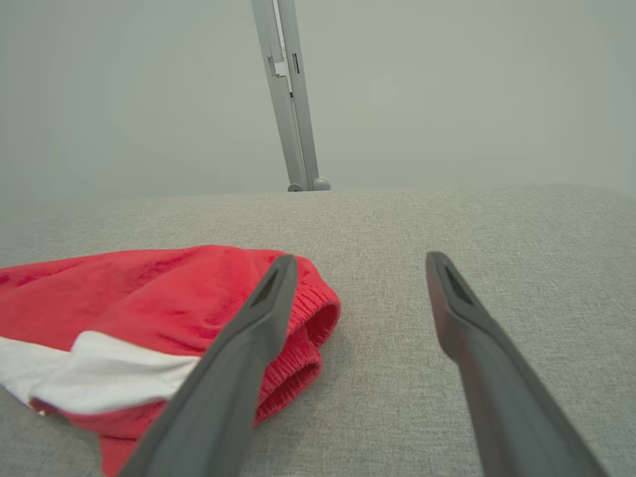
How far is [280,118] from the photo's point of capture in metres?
0.703

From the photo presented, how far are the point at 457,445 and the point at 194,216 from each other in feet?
1.186

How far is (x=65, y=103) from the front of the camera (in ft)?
2.478

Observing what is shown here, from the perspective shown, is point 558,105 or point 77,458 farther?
point 558,105

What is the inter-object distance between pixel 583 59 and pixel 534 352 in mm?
638

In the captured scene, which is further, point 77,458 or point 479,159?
point 479,159

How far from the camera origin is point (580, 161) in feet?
2.115

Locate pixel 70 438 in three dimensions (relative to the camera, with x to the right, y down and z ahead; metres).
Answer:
(-0.147, 0.119, 0.200)

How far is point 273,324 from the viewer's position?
8.5 cm

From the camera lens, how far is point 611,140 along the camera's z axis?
609 mm

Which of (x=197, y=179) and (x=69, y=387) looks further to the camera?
(x=197, y=179)

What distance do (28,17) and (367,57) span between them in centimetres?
67.6

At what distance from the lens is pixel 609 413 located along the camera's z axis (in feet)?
0.527

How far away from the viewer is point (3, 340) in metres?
0.226

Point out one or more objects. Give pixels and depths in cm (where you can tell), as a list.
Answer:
- garment [123, 312]: 16.8 cm
- elastic waistband [313, 318]
- grey metal post [286, 93]: 67.3 cm

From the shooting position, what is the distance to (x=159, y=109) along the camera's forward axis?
0.730 metres

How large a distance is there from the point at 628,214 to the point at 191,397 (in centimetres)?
44.6

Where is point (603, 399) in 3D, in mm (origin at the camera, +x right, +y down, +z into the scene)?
(162, 92, 167)
